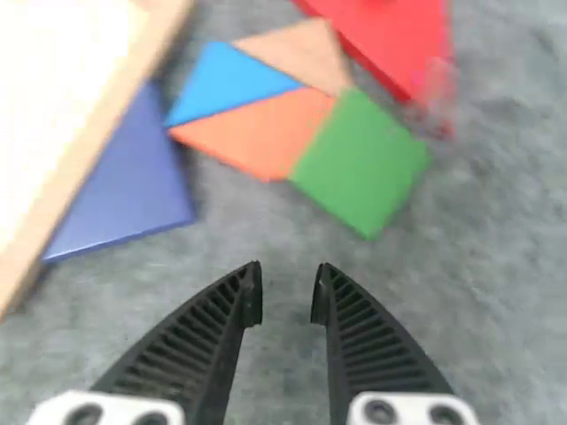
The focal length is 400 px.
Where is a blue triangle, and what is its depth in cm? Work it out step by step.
Position in the image: (227, 80)
Edges: (214, 42), (234, 107)
Apparent span = √((234 − 214)² + (107 − 42)²) = 68 px
Real span ≈ 2.3 cm
Distance = focal length × real span ÷ apparent span = 400 × 2.3 ÷ 68 = 13.5 cm
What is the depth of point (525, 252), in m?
0.147
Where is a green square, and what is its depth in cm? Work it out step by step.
Position in the image: (363, 163)
Edges: (326, 209), (394, 118)
Apparent span = √((394 − 326)² + (209 − 118)²) = 114 px
Real span ≈ 3.7 cm
Distance = focal length × real span ÷ apparent span = 400 × 3.7 ÷ 114 = 13.0 cm
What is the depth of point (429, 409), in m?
0.074
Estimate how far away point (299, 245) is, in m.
0.138
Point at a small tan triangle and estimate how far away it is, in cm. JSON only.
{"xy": [304, 49], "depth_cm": 13.8}
